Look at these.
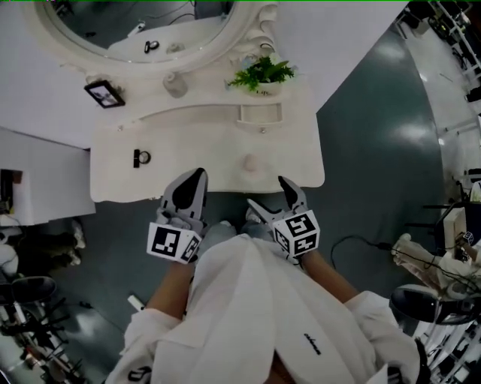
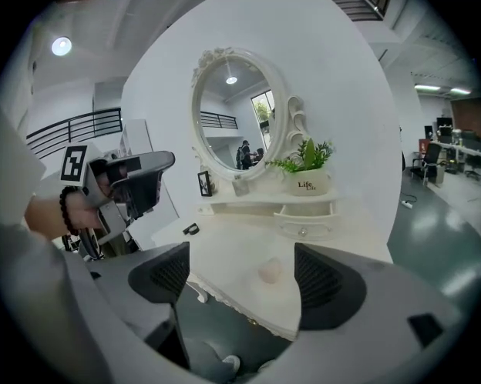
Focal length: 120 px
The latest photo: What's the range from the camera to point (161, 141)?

It's roughly 96.1 centimetres from the lens.

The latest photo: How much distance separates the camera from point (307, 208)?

Its depth is about 34.3 centimetres.

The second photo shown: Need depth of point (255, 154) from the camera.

It's 52.8 centimetres away.

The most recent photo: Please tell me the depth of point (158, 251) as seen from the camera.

6.0 centimetres from the camera.

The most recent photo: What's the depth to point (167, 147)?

It's 92.3 centimetres away.

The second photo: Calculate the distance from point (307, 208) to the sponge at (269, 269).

About 22.8 centimetres, straight-line.

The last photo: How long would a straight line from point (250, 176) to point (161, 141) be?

Roughly 101.5 centimetres.

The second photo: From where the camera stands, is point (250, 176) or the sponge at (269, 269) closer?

The sponge at (269, 269) is closer.

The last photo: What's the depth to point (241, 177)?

About 52.9 centimetres.

